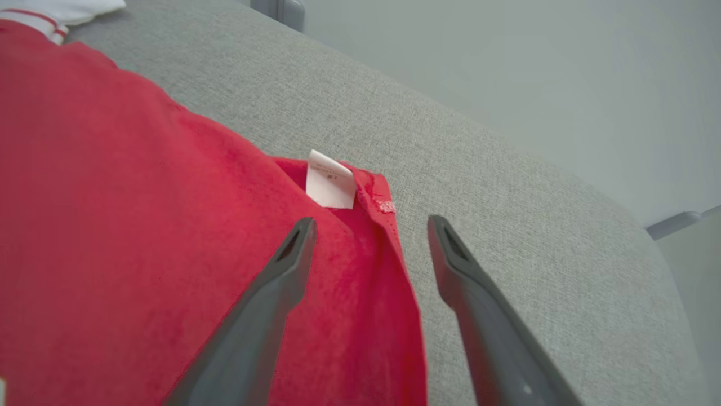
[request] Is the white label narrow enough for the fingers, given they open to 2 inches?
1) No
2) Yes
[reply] 2)
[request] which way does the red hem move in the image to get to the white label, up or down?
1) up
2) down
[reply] 1)
